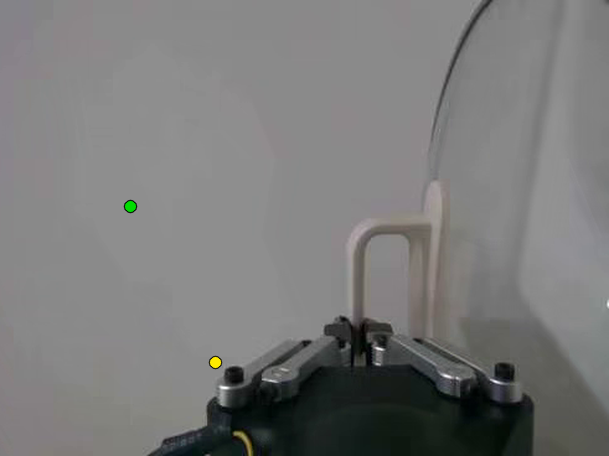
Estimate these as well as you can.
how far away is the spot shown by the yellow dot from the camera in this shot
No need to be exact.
67 cm or so.
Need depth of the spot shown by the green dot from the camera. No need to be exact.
I'd estimate 60 cm.
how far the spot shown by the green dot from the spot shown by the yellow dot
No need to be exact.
roughly 28 cm
